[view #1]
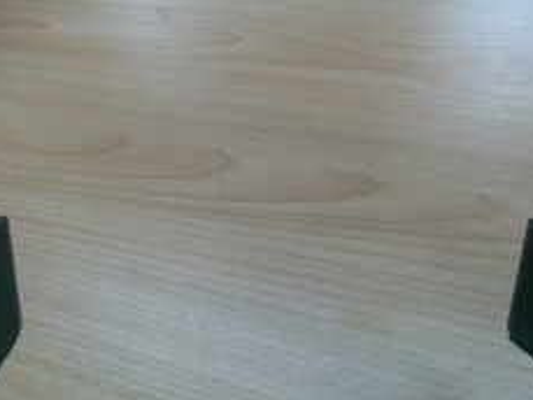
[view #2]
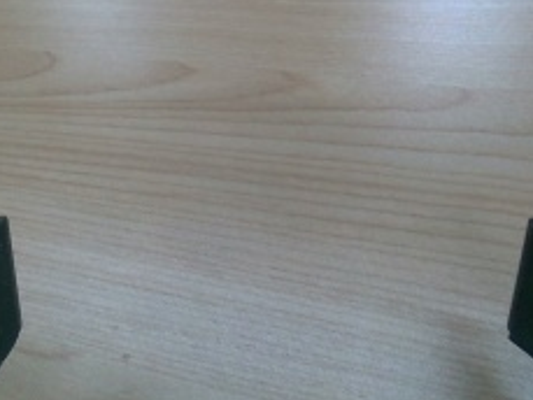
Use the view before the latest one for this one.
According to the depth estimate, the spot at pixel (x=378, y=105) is 0.18 m from the camera.
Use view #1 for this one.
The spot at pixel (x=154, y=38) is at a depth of 0.22 m.
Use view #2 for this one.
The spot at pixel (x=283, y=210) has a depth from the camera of 0.13 m.
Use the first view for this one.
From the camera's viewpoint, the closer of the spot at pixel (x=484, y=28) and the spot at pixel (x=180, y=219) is the spot at pixel (x=180, y=219).
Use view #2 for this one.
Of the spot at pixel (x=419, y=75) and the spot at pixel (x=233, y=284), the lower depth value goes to the spot at pixel (x=233, y=284).
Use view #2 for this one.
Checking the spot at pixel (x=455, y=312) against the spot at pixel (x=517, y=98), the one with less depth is the spot at pixel (x=455, y=312).
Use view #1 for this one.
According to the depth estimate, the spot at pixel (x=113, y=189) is 0.17 m from the camera.
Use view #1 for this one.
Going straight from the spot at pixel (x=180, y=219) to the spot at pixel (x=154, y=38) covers 0.10 m.
